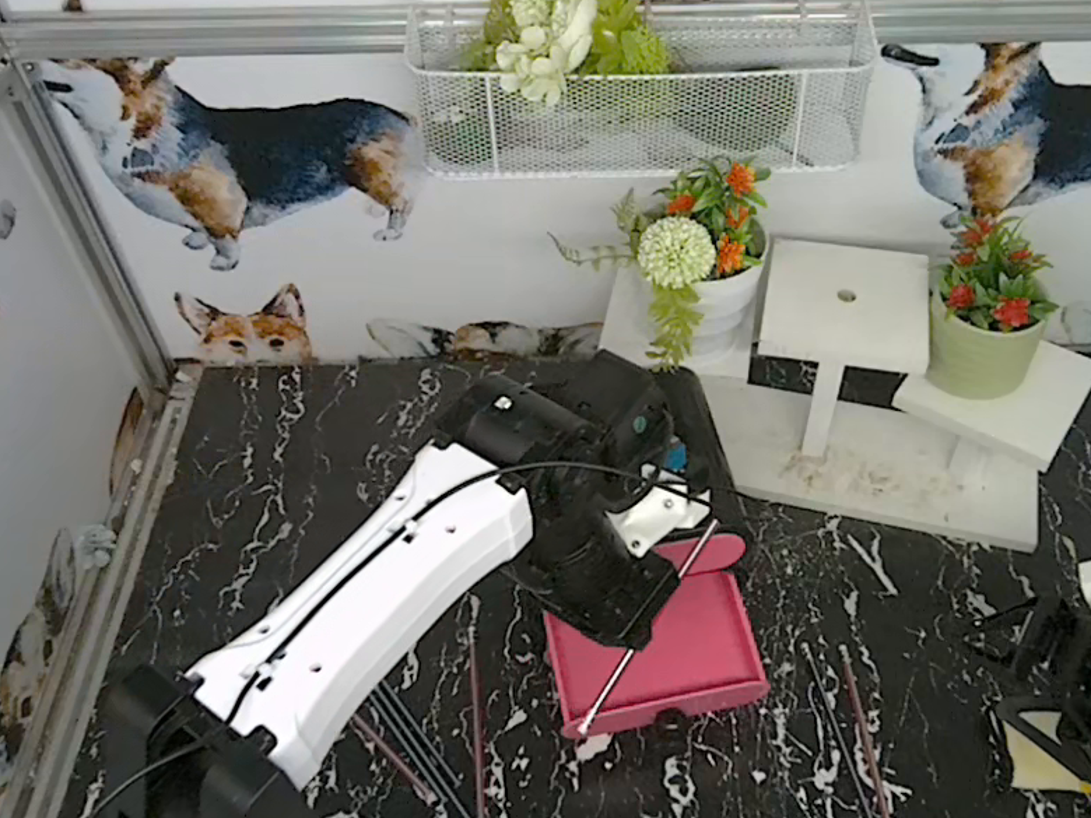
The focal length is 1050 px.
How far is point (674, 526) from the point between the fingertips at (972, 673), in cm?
25.2
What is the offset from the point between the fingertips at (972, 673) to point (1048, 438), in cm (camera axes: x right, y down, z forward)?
13.3, -17.5, 18.5
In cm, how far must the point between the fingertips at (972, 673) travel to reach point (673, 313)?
37.3
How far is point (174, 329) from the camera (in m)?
1.228
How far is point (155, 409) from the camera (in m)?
1.243
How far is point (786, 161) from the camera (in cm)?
92.5
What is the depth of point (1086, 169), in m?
1.102
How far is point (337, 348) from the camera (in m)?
1.276
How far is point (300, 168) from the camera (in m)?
1.079
